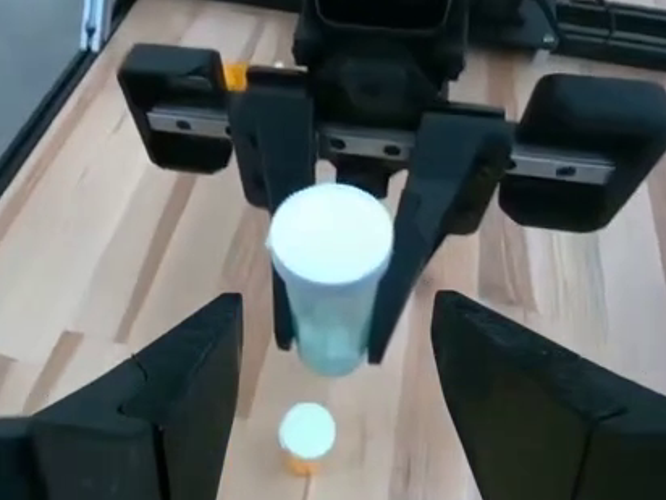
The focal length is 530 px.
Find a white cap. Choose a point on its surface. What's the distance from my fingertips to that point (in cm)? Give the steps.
Where the fingertips would meet: at (342, 315), depth ≈ 10.9 cm
White cap: at (304, 434), depth ≈ 25.1 cm
Forward = object depth − fingertip depth = 25.1 − 10.9 = 14.2 cm
Right of the fingertips ≈ -0.4 cm
Down from the fingertips ≈ 8.2 cm
Straight-line distance = √(forward² + right² + down²) = √(14.2² + (-0.4)² + 8.2²) = 16.4 cm
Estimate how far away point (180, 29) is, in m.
0.525
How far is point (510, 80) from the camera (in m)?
0.491
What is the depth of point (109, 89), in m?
0.474
